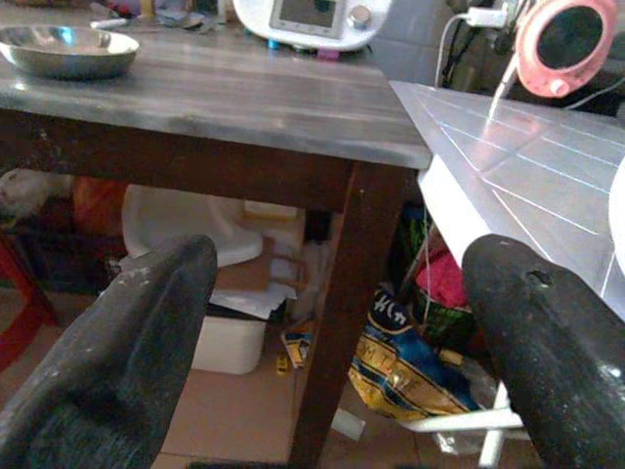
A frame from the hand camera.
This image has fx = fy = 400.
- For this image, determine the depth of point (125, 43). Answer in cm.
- 44.0 centimeters
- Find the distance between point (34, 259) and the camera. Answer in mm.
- 989 millimeters
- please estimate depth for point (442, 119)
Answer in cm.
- 49.0 centimeters
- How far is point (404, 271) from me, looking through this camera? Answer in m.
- 1.051 meters
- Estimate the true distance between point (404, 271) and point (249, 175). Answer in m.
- 0.730 meters
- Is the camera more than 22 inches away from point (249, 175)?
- no
